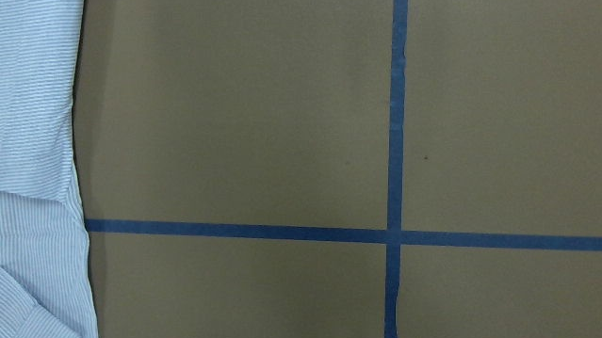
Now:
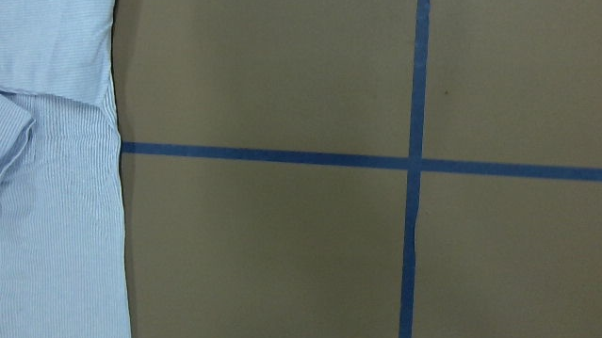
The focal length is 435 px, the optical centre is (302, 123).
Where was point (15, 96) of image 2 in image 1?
out of view
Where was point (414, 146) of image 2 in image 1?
[393, 217]
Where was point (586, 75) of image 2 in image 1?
[576, 136]
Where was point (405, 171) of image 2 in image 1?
[384, 245]
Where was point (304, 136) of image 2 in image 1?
[271, 208]
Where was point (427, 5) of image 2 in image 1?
[402, 60]
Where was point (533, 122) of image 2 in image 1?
[521, 188]
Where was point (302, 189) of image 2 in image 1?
[271, 268]
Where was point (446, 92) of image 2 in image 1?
[425, 157]
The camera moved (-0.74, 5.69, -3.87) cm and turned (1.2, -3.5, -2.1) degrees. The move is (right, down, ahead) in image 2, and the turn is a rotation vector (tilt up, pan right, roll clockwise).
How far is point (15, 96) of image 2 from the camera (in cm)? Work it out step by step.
Same point in image 1: out of view, so can't triangulate
Depth ≈ 38.6 cm
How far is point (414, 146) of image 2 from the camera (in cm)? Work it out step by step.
Same point in image 1: (393, 217)
Lens distortion: small
With the camera's turn undone = (393, 217) rotated by (-1.2, 3.5, 2.1) degrees = (418, 232)
Disparity in y = 232 - 146 = 86 px
Pixels from centre = 232 - 123 = 109 px
Depth = (focal length · move down - pixels from centre · move ahead) / disparity = (435 · 5.69 - 109 · (-3.87)) / 86 = (2475.15 - (-421.83)) / 86 = 2896.98 / 86 = 33.7 cm
